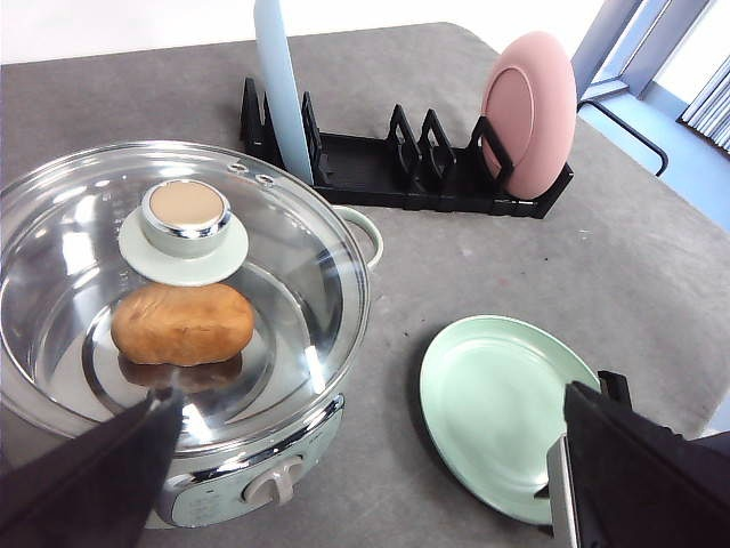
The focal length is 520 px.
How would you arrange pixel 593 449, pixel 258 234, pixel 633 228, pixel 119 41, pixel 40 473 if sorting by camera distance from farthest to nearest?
1. pixel 633 228
2. pixel 119 41
3. pixel 258 234
4. pixel 593 449
5. pixel 40 473

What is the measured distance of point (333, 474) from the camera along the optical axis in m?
0.412

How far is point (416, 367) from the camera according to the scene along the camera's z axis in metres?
0.503

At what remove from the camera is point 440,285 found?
58.3cm

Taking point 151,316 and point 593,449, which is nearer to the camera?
point 593,449

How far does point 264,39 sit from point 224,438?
13.61 inches

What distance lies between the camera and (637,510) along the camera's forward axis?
0.267ft

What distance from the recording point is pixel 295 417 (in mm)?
299

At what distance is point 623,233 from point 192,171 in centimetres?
61.4

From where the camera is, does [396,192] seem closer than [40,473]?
No

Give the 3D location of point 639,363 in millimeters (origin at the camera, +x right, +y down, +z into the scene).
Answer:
(294, 103, 590)

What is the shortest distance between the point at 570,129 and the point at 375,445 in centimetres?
39.6

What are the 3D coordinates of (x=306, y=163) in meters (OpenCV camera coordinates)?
(-0.074, -0.110, 0.523)

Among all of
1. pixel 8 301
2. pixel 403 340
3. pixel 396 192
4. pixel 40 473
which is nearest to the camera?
pixel 40 473

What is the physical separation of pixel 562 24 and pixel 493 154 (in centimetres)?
91.2

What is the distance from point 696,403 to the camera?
57.2 centimetres

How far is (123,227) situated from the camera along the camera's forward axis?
0.299 m

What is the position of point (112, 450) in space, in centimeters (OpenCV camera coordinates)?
(-4.3, 2.9, 8.4)

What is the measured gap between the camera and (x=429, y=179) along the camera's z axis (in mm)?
663

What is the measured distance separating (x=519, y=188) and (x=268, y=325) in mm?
374

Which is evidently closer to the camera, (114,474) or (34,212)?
(114,474)

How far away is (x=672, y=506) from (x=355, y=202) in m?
0.567

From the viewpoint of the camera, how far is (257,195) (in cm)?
40.2
